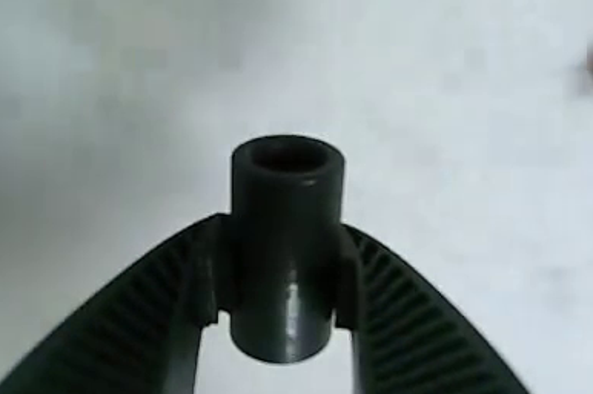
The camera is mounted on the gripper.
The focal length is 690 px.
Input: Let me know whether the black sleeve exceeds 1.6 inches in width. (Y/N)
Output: N
